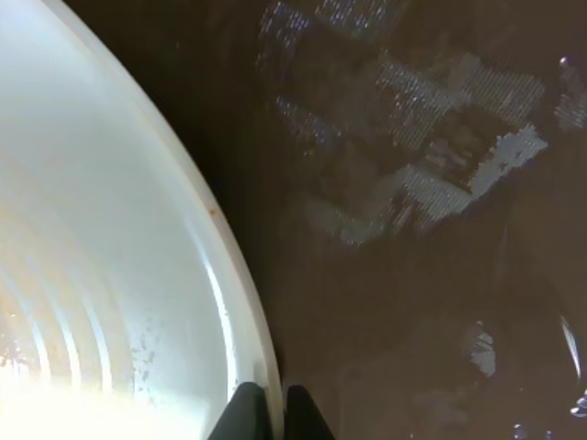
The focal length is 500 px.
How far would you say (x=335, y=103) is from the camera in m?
0.083

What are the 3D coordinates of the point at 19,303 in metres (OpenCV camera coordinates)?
(-0.060, 0.018, 0.105)

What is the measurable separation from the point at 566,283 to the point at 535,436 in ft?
0.114

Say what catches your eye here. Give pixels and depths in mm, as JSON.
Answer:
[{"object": "wet tray floor", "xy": [474, 229], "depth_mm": 88}]

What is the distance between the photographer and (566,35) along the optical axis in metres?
0.076

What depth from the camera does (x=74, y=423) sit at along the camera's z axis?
11.0 centimetres

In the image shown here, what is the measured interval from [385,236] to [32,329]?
0.078 m

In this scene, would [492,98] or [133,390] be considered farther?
[133,390]

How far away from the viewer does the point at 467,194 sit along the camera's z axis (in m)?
0.086

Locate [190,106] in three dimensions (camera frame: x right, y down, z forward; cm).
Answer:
(-1.8, -2.0, 8.6)

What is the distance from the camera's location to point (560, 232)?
8.6 cm

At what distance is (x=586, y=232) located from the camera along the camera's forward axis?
0.086m

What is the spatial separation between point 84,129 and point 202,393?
58 mm

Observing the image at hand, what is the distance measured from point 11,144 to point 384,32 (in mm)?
71

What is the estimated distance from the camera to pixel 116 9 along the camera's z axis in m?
0.081

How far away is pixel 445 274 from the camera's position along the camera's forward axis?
0.092 meters

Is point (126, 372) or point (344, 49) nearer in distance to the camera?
point (344, 49)
